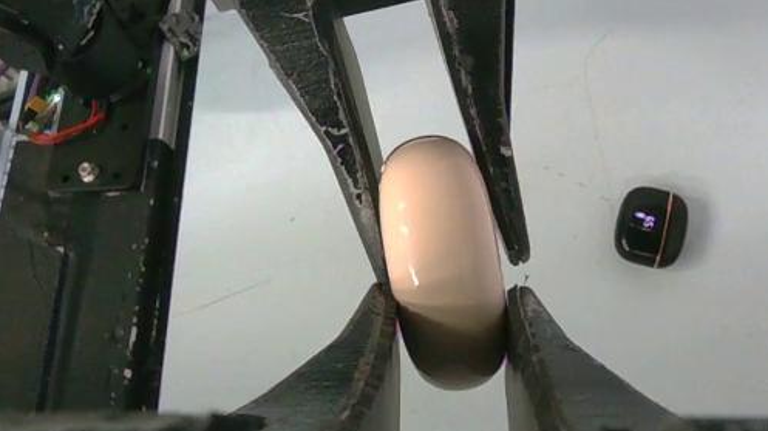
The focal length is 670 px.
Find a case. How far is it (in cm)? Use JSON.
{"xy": [438, 254], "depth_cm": 12.7}
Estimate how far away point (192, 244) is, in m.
0.48
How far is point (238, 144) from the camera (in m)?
0.50
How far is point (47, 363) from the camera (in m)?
0.45
